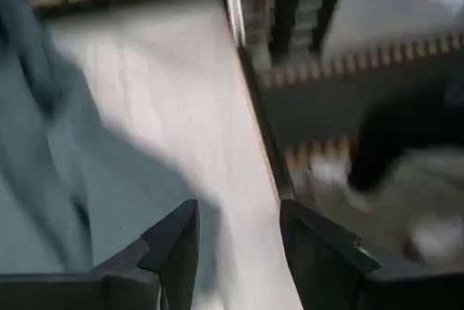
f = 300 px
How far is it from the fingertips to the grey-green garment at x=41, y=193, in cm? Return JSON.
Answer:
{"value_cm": 28.9}
